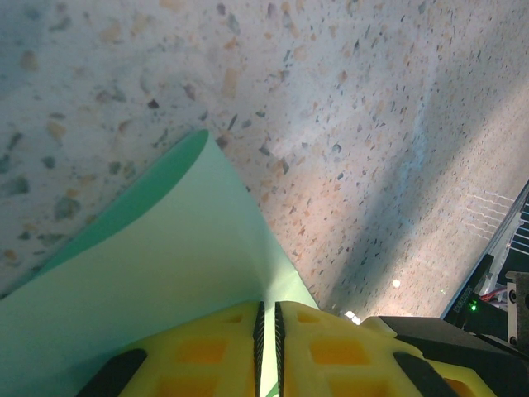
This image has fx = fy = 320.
Do we move right or left to line up with the paper at (184, 248)?
A. left
B. right
-> A. left
What distance separates the paper at (184, 248) from the camera?
A. 136 mm
B. 65 mm
-> B. 65 mm
